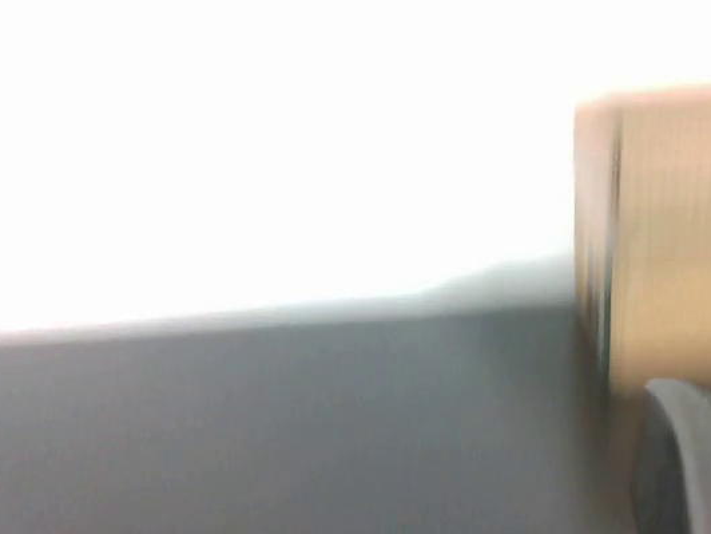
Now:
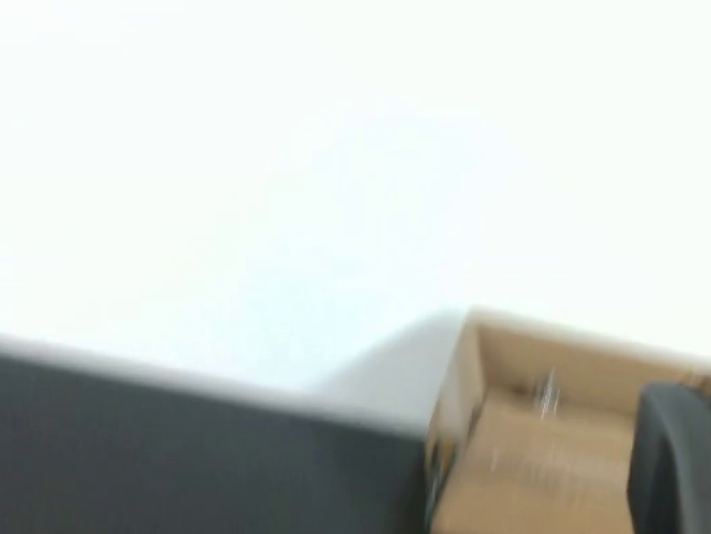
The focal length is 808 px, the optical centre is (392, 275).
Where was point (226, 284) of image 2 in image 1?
[324, 171]
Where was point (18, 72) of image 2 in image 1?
[67, 15]
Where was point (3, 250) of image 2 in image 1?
[109, 210]
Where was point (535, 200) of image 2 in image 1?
out of view
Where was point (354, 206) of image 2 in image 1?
[424, 35]
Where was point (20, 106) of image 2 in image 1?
[79, 49]
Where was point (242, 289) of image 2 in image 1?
[342, 171]
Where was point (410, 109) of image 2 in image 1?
out of view
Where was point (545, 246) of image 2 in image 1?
[639, 6]
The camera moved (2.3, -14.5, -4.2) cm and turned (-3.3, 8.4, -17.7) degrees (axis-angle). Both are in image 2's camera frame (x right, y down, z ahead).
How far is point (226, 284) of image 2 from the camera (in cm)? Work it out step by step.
Same point in image 1: (324, 171)
Lens distortion: small
Without the rotation = (324, 171) rotated by (3.3, -8.4, 17.7) degrees = (247, 86)
Shift in y = 86 - 284 = -198 px
Pixels from centre = 86 - 275 = -189 px
Depth = (focal length · move down - pixels from centre · move ahead) / shift = (808 · (-14.5) - (-189) · (-4.2)) / (-198) = (-11716 - 793.8) / (-198) = -12509.8 / (-198) = 63.2 cm
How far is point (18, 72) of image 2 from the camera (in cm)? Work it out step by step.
Same point in image 1: (67, 15)
Lens distortion: small
Without the rotation = (67, 15) rotated by (3.3, -8.4, 17.7) degrees = (26, -171)
Shift in y = -171 - 72 = -243 px
Pixels from centre = -171 - 275 = -446 px
Depth = (focal length · move down - pixels from centre · move ahead) / shift = (808 · (-14.5) - (-446) · (-4.2)) / (-243) = (-11716 - 1873.2) / (-243) = -13589.2 / (-243) = 55.9 cm
